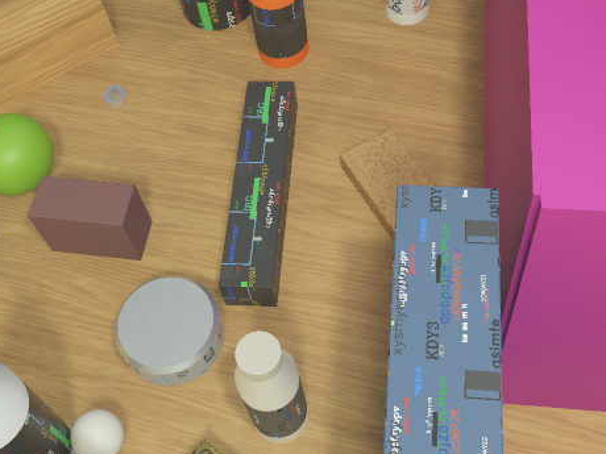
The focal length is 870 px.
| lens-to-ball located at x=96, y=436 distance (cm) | 65 |
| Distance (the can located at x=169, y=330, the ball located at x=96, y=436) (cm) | 10 |
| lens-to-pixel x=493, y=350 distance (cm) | 42 |
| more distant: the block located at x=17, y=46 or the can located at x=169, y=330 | block |
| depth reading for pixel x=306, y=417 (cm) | 67 |
